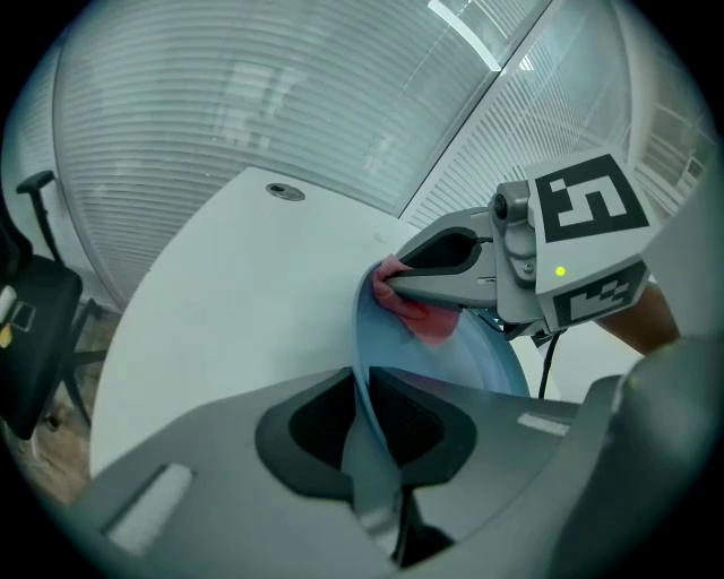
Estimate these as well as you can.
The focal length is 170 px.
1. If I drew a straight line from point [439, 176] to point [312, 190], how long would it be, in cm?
33.3 cm
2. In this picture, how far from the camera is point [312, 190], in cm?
30.0 cm
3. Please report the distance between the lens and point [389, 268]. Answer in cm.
15.6 cm
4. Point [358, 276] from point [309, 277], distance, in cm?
5.9 cm
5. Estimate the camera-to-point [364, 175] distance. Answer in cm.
36.3 cm
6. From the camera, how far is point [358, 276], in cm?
19.3 cm
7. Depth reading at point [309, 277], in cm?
15.5 cm
